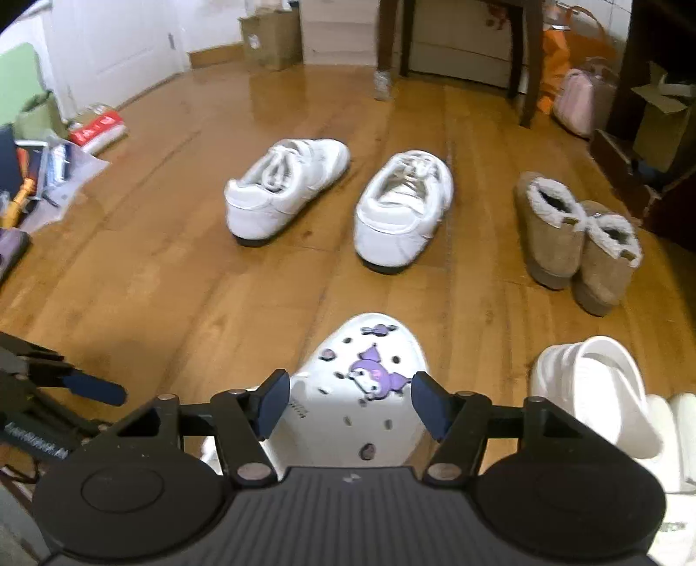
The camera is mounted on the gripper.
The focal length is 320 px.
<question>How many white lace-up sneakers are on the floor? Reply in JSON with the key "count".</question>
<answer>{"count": 2}</answer>
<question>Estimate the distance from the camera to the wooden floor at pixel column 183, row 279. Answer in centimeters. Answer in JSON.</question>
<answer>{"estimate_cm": 38.3}</answer>
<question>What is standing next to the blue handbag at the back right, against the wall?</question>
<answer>The handbags at the back right are orange and pink, not blue.</answer>
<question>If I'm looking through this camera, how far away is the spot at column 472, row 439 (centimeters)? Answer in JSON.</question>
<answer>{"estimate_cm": 6.7}</answer>
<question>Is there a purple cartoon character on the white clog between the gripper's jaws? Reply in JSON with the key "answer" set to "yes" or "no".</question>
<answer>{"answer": "yes"}</answer>
